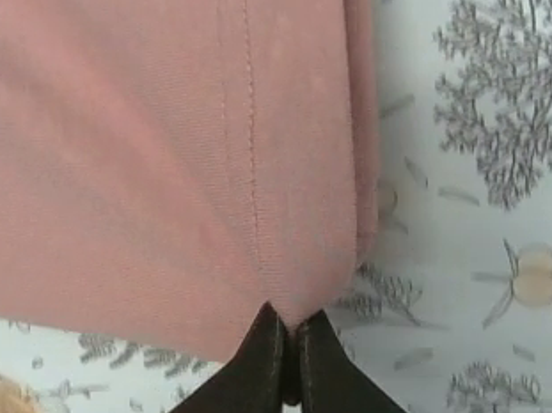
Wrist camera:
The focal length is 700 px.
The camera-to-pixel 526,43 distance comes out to 15.8 centimetres.
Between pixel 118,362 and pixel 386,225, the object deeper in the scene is pixel 118,362.
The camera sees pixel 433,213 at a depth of 17.3 centimetres.
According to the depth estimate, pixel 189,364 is 20.5 centimetres from the camera.
